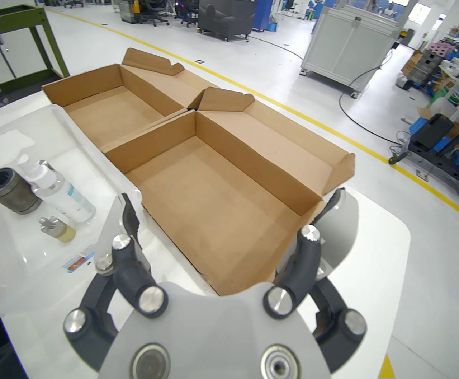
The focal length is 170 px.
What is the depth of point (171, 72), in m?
0.632
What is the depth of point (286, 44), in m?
3.689
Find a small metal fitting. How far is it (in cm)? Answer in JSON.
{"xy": [57, 229], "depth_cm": 24.1}
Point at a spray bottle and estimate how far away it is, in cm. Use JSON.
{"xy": [65, 197], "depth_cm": 23.5}
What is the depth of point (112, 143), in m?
0.309
